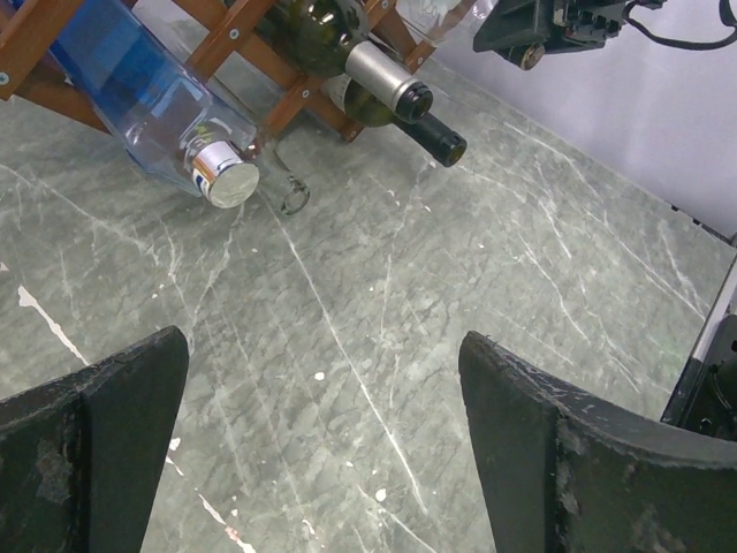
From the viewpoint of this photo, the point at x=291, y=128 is 55.1 cm away.
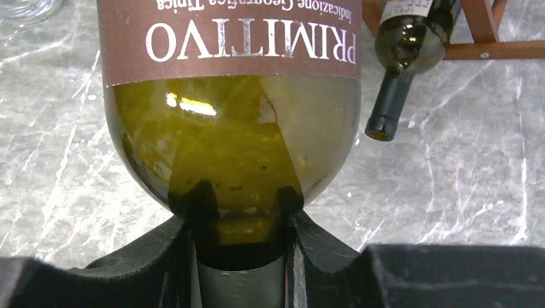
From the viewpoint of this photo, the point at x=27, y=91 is 38.8 cm away.
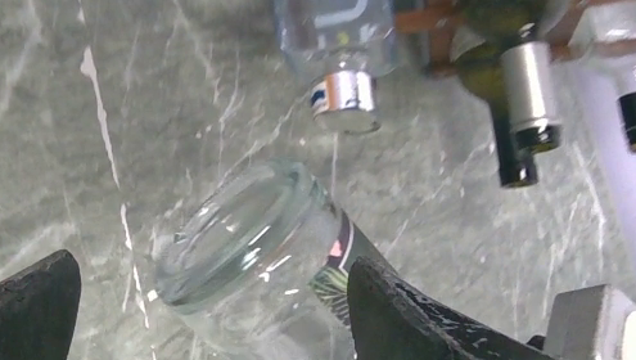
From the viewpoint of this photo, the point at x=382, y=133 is 52.1 cm away.
